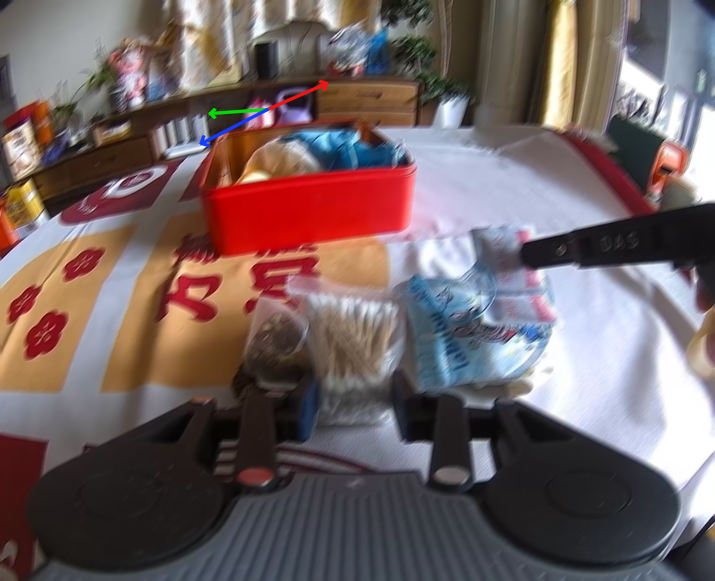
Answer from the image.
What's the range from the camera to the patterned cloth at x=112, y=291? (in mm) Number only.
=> 227
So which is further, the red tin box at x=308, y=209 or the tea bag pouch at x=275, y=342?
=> red tin box
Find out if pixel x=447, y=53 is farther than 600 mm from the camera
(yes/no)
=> yes
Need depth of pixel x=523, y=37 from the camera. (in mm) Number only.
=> 1115
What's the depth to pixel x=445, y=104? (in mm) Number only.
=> 1428
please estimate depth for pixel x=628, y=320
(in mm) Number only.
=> 212
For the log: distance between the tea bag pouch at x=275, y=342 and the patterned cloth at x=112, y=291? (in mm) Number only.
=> 181
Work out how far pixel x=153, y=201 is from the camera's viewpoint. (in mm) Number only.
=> 348
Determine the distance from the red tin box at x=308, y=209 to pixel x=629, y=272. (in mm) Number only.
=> 314
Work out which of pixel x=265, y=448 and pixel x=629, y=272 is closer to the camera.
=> pixel x=265, y=448
